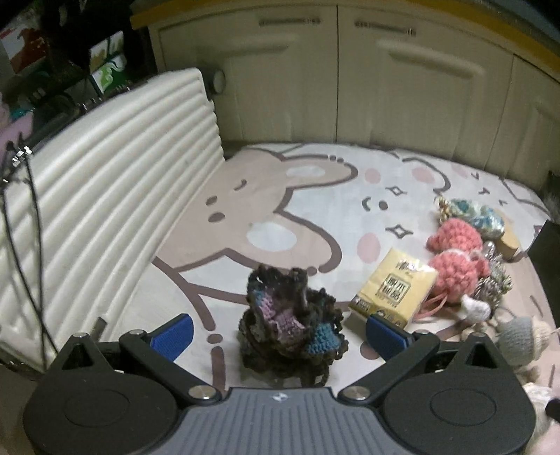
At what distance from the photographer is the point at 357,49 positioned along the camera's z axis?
342 millimetres

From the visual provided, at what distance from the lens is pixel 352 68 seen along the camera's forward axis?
371mm

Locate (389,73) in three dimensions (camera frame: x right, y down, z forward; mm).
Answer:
(201, -329, 370)

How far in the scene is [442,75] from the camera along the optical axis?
343 millimetres

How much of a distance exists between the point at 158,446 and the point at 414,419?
0.06m

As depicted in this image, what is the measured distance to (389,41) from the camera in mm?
322

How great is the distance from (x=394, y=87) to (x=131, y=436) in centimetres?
55.6

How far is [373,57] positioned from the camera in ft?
1.15

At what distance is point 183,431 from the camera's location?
4.4cm

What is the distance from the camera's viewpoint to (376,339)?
109 mm

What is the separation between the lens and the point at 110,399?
48mm

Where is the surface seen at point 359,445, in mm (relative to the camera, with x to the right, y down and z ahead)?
(16, 42, 41)

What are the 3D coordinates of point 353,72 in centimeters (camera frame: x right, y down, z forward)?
(13.0, -32.3, 37.8)

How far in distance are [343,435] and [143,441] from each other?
4.5 cm

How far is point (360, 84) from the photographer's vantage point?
0.40m

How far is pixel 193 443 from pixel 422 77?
571 millimetres
